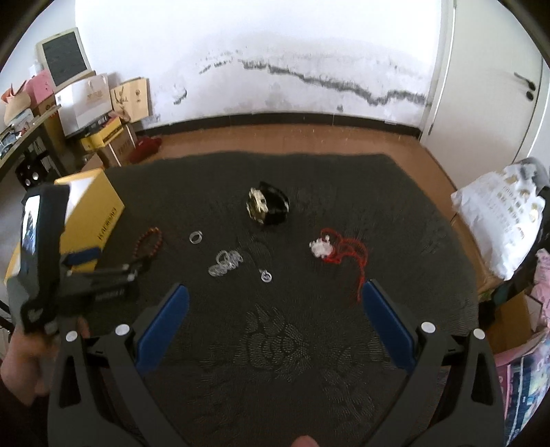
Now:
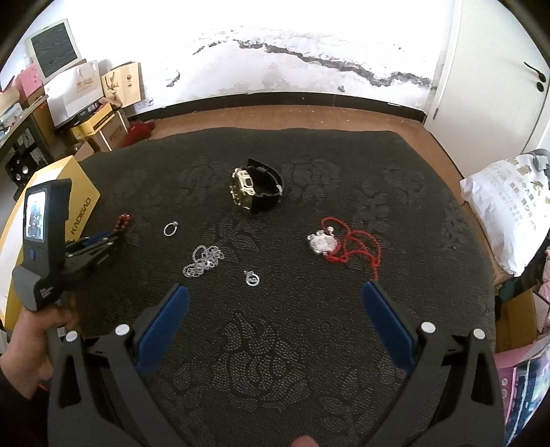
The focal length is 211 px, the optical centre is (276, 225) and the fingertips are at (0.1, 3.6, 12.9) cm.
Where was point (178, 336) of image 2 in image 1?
[205, 323]
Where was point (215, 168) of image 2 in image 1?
[232, 187]
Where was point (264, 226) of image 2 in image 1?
[275, 235]
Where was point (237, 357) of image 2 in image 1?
[254, 338]
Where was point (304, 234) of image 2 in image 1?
[307, 242]
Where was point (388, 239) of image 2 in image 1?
[375, 245]
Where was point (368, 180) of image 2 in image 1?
[360, 198]
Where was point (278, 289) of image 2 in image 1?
[287, 284]
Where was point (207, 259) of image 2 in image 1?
[229, 261]
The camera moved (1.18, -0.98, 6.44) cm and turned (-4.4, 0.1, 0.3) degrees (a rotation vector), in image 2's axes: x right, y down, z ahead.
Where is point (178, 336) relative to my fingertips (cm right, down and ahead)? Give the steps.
In image 1: (205, 323)
Lens distortion: too large to triangulate
Depth ≈ 18.1 cm
Right of the camera ≈ -10.2 cm
Down from the camera ≈ 11.6 cm
Offset = (right, down, depth) − fingertips = (-10.2, 11.6, 18.1) − (0.1, 3.6, 12.9) = (-10.3, 8.0, 5.2) cm
Is that point where the fingertips would close? no
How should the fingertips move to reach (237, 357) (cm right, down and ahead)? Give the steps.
In image 1: (254, 338)
Lens distortion: too large to triangulate
Depth ≈ 17.2 cm
Right of the camera ≈ -3.8 cm
Down from the camera ≈ 12.7 cm
Offset = (right, down, depth) − fingertips = (-3.8, 12.7, 17.2) − (0.1, 3.6, 12.9) = (-3.9, 9.1, 4.3) cm
Is that point where the fingertips would close? no
